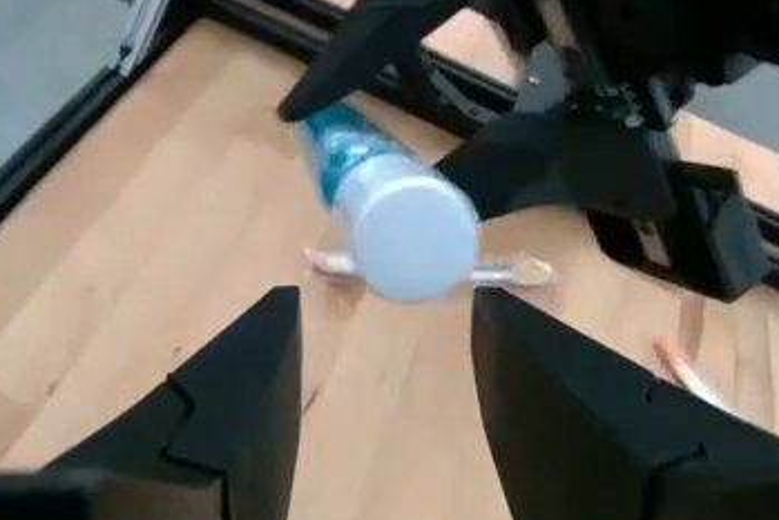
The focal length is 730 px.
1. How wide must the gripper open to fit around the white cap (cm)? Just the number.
2.2
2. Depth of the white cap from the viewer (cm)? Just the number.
12.1
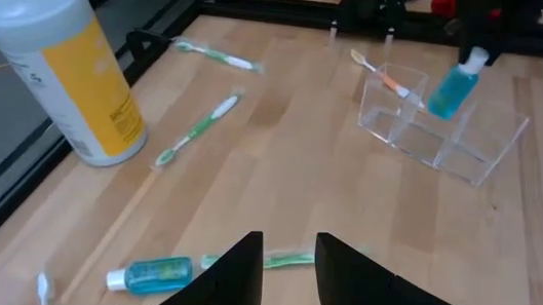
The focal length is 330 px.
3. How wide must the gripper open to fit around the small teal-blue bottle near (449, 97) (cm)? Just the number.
3.2
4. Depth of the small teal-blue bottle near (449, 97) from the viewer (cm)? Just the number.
40.3
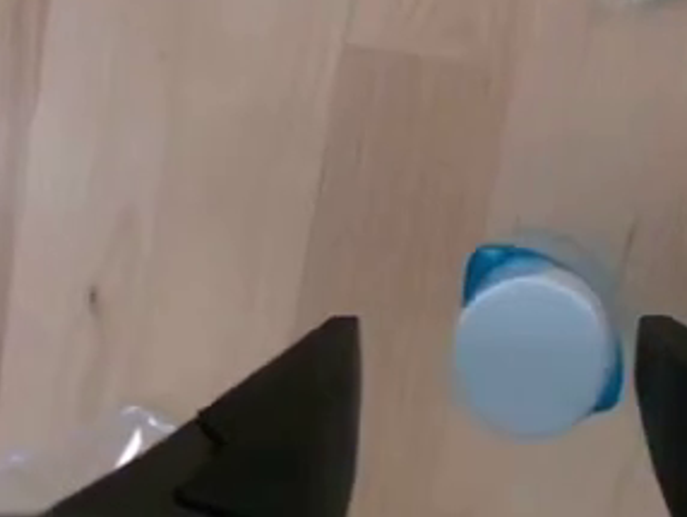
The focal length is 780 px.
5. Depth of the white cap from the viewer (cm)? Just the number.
11.6
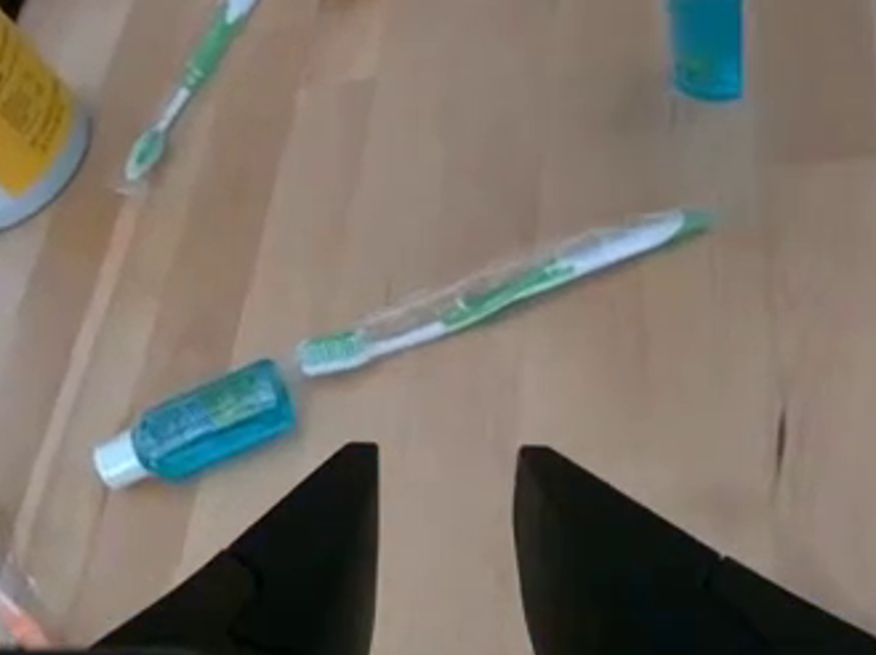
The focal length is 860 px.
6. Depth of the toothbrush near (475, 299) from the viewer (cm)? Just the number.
37.9
